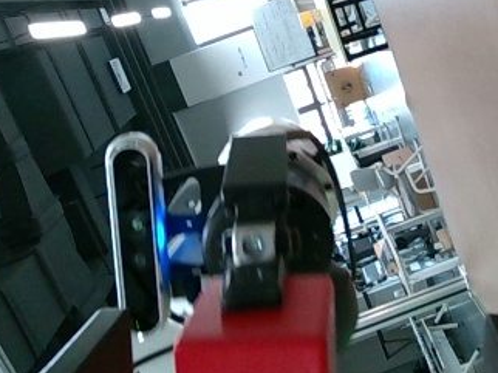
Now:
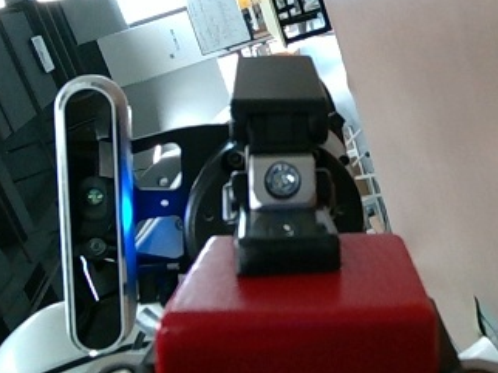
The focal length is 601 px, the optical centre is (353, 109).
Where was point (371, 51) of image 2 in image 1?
[427, 71]
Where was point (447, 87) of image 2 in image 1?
out of view
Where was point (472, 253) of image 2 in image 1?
out of view
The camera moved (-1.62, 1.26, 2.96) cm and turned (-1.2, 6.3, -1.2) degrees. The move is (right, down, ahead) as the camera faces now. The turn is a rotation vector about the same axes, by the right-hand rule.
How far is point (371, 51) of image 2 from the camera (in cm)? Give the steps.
In image 1: (427, 71)
Lens distortion: small
Corrected for the turn = (427, 71) rotated by (1.2, -6.3, 1.2) degrees = (362, 60)
Shift in x = 362 − 371 = -9 px, too small to triangulate
Depth ≈ 101.4 cm
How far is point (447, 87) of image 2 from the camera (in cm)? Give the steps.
In image 1: out of view, so can't triangulate
Depth ≈ 69.7 cm
